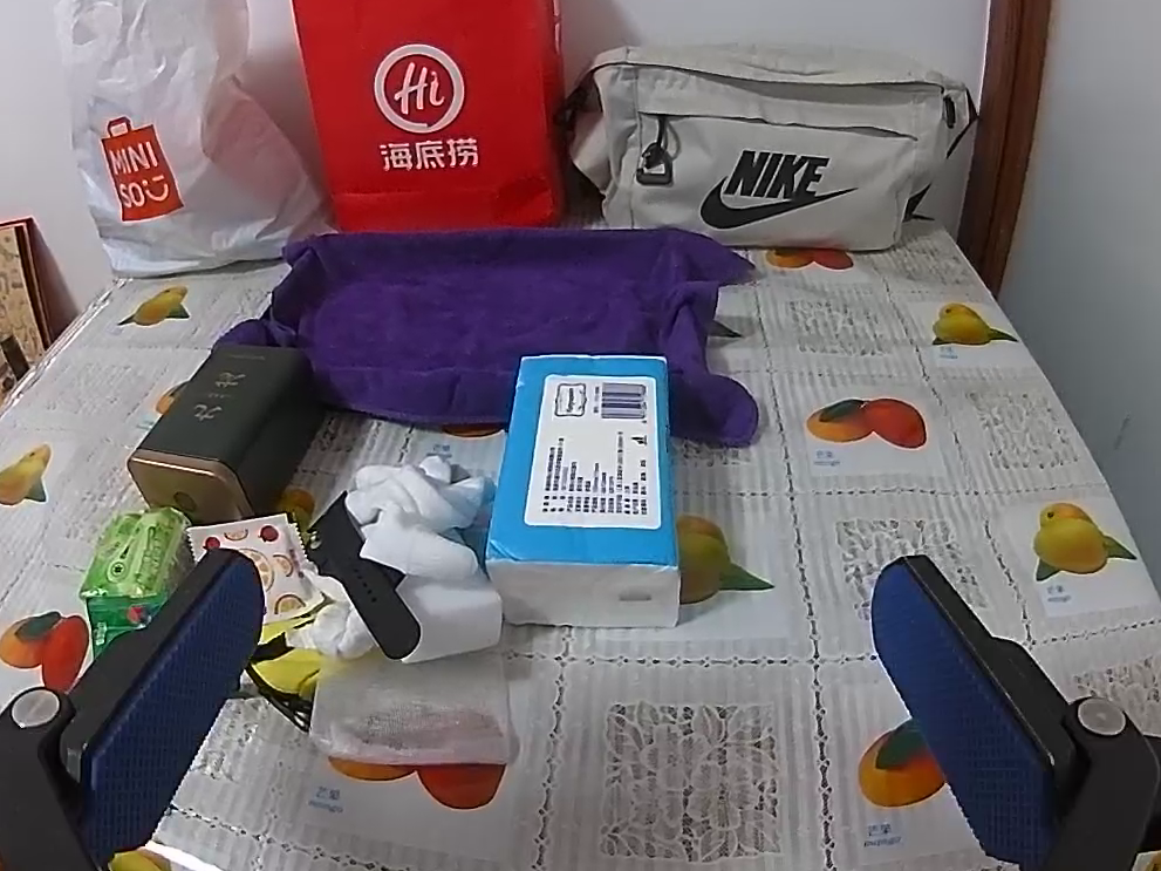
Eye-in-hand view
### The purple towel located at 412,327 stays put while the tissue pack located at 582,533 is moved to it. Is that move closer to the camera or farther from the camera?
A) farther
B) closer
A

### The red paper bag located at 432,58 is staying where it is; to get the tissue pack there, must it go farther from the camera or closer to it?
A) farther
B) closer
A

### For grasp planning: is the width of the tissue pack less than 0.06 meters?
A) No
B) Yes
A

### To bring the tissue pack over to the red paper bag located at 432,58, does the robot need to move it down or up in the image?
A) down
B) up
B

### To land on the purple towel located at 412,327, should the tissue pack move up or down on screen?
A) down
B) up
B

